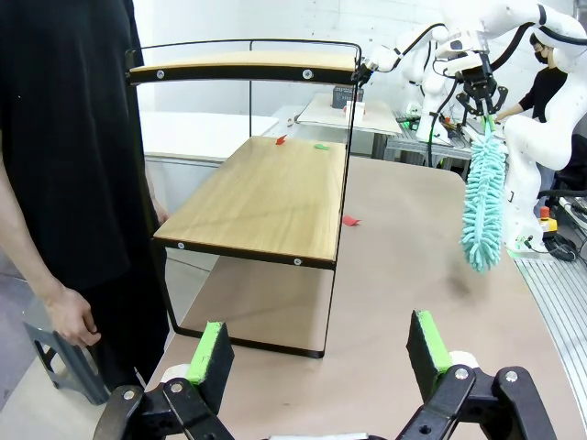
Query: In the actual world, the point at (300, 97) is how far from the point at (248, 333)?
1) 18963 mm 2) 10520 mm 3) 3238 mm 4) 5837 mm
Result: 3) 3238 mm
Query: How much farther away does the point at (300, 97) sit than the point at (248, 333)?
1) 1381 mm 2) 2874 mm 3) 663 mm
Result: 2) 2874 mm
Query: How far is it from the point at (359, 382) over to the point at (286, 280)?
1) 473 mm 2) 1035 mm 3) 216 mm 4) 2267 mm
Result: 3) 216 mm
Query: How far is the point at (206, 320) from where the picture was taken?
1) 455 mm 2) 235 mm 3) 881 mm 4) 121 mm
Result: 1) 455 mm
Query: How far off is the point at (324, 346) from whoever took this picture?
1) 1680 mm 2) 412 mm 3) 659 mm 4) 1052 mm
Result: 2) 412 mm
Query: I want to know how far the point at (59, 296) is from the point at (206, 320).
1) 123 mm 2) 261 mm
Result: 2) 261 mm
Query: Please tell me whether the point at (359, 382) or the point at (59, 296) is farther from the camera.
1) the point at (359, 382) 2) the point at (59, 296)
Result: 2) the point at (59, 296)
